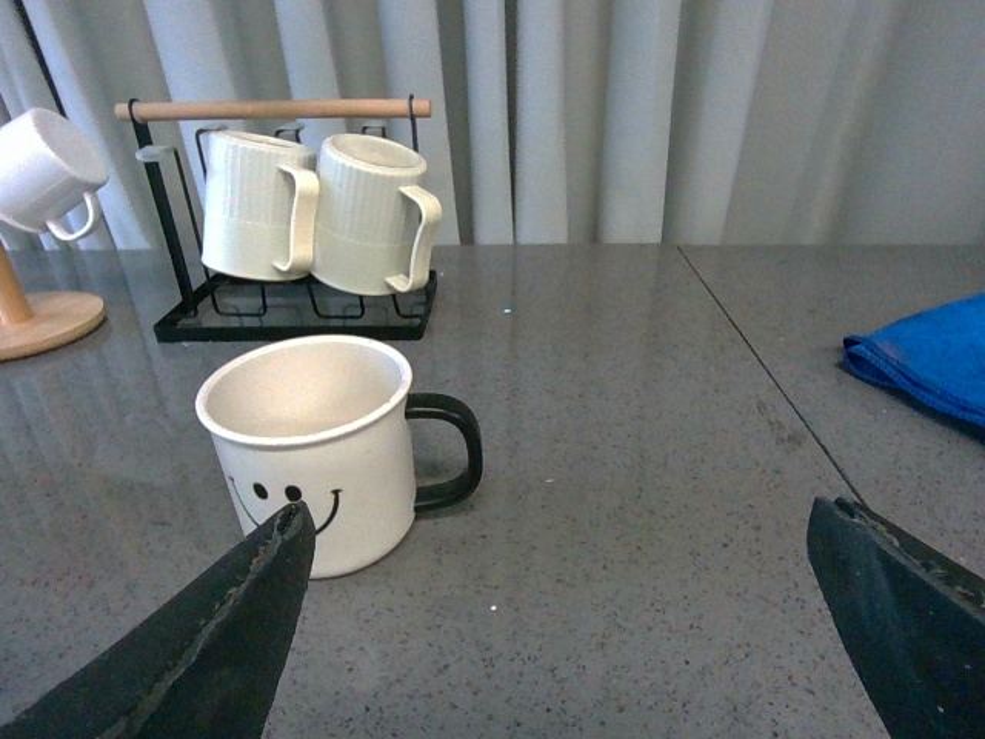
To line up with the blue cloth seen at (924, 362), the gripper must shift right.
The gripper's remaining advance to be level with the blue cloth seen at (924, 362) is 30.1 cm.
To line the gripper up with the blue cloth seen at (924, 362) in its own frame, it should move 29.4 cm to the right and 13.5 cm down.
